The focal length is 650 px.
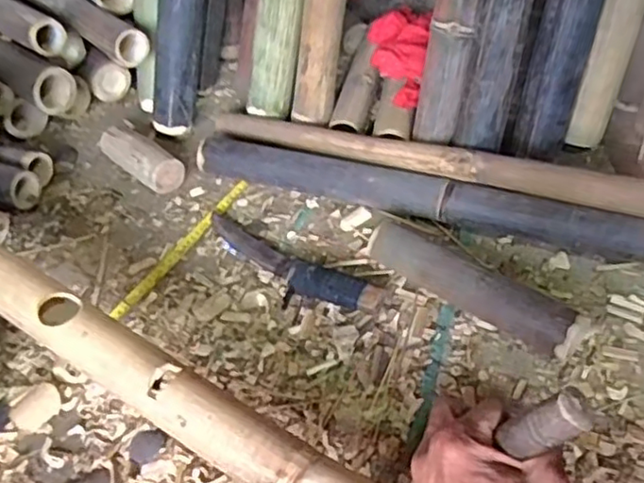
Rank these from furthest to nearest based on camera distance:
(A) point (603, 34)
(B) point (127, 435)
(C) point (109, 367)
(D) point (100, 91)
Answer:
(D) point (100, 91)
(A) point (603, 34)
(B) point (127, 435)
(C) point (109, 367)

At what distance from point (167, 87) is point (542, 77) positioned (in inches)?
21.77

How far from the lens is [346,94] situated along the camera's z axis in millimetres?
1009

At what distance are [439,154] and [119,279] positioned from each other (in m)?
0.463

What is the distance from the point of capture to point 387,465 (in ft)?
2.177

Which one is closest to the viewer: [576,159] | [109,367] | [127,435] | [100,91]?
[109,367]

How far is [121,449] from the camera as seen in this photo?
71.0 cm

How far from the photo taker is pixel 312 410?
70.9 centimetres

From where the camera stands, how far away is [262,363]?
2.498 ft

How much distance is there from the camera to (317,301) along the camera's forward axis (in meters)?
0.802

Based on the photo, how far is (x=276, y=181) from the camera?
93.2 centimetres

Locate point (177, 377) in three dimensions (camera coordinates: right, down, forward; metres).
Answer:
(-0.141, 0.133, 0.630)

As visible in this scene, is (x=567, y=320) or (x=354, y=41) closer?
(x=567, y=320)

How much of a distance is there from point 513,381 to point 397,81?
0.512 metres

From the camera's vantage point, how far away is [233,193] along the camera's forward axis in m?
0.955

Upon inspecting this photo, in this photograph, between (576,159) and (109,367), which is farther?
(576,159)

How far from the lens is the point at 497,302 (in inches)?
28.33

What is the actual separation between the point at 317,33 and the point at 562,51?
33.4 centimetres

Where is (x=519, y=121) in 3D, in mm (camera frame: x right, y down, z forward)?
(274, -167, 896)

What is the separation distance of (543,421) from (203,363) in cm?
48.6

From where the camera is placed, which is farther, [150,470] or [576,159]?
[576,159]

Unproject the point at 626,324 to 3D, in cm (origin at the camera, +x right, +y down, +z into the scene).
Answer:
(34.1, 9.4, 72.5)

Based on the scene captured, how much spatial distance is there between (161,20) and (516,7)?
20.55 inches
